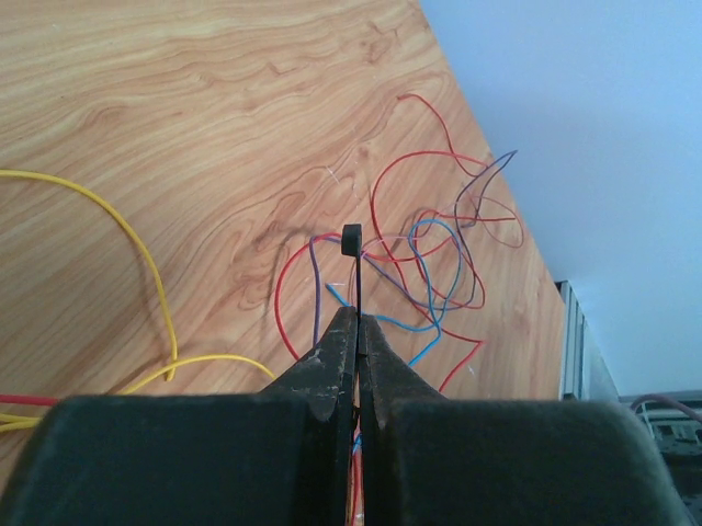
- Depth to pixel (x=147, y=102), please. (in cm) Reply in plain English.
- From the viewpoint of this photo, pixel (x=147, y=102) is 18.1 centimeters away.
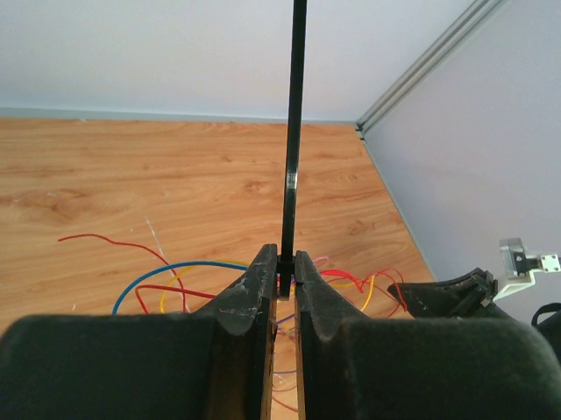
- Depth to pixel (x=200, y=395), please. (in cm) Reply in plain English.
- From the viewpoint of this photo, pixel (x=200, y=395) is 3.6 centimeters away.
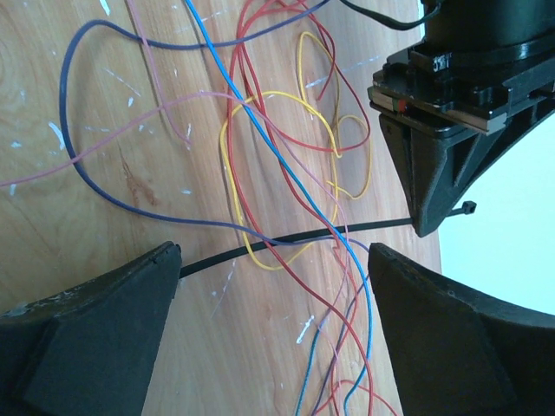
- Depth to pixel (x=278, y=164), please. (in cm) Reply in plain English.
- From the viewpoint of this photo, pixel (x=278, y=164) is 21.8 centimeters away.
